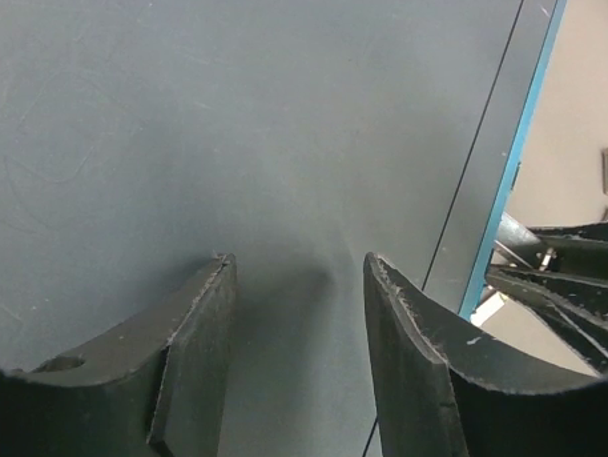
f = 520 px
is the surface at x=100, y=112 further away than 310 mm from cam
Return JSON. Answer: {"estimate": false}
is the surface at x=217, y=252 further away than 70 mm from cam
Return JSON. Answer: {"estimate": true}
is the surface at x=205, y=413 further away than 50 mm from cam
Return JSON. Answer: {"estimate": true}
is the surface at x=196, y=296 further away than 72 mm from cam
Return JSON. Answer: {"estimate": true}
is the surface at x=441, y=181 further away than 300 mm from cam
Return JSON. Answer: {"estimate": false}
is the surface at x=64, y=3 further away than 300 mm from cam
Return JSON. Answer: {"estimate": false}
